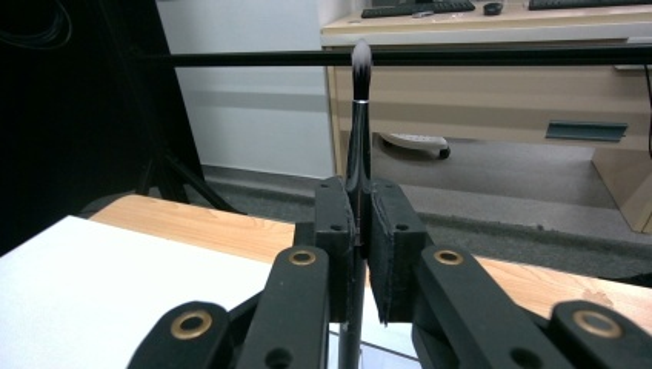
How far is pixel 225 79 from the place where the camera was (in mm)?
1498

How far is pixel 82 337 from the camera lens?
326 mm

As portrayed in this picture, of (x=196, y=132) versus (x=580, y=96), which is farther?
(x=196, y=132)

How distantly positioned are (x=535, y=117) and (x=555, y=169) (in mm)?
606

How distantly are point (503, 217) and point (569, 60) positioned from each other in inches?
29.04

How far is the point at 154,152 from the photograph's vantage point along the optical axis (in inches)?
56.90

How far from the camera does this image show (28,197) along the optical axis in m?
1.157

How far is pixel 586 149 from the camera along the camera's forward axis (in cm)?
170.9

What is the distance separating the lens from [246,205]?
1592mm

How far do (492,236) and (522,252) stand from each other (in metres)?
0.112

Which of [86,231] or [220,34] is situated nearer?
[86,231]

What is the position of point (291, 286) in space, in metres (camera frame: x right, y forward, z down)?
(-0.006, 0.062, 0.019)

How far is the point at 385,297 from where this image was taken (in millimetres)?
82

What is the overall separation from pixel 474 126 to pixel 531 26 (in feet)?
1.193

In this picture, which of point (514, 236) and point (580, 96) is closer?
point (580, 96)

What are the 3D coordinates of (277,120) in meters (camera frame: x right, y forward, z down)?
(-0.212, 1.509, -0.292)

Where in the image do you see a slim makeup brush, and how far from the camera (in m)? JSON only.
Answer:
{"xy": [357, 131], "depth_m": 0.094}

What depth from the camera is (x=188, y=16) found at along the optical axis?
141.0cm
